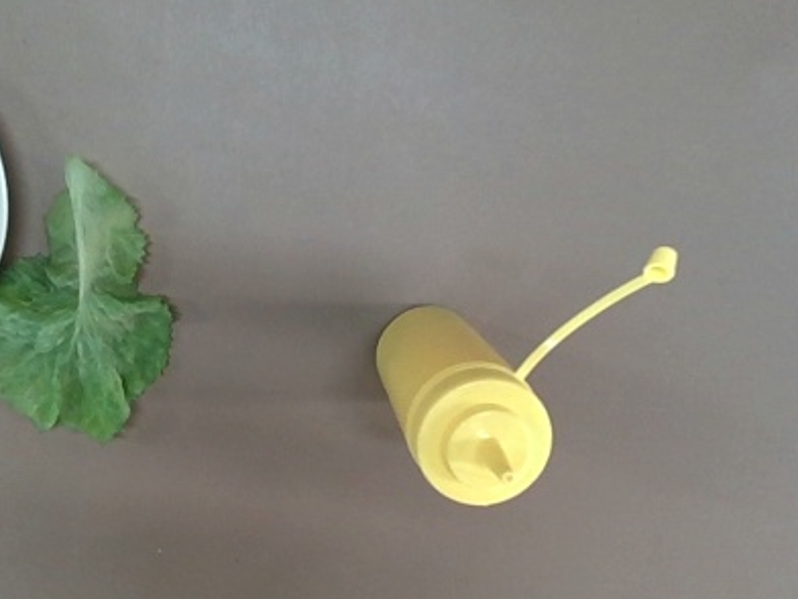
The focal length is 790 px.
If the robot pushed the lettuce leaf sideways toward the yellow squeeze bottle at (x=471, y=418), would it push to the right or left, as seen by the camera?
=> right
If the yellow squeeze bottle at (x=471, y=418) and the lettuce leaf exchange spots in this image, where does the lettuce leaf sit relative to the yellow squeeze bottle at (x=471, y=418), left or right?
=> right
